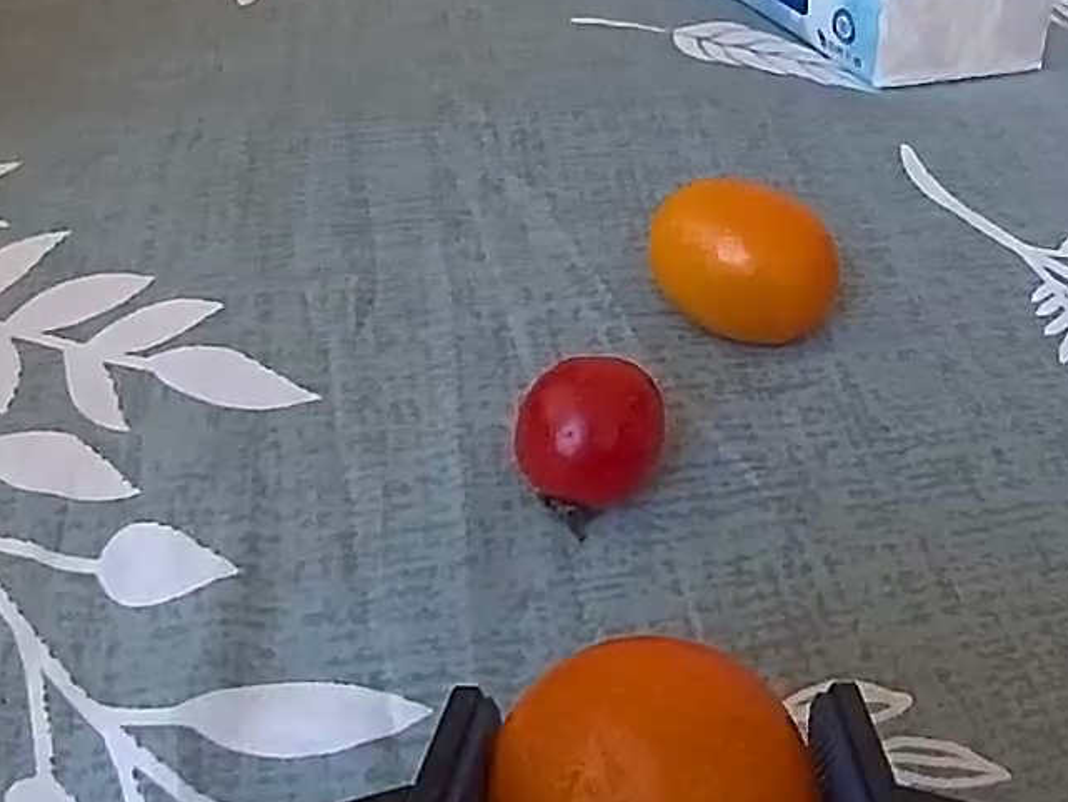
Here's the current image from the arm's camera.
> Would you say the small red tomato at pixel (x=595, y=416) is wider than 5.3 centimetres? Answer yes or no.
No.
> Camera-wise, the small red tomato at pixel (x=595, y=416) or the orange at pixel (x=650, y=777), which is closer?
The orange.
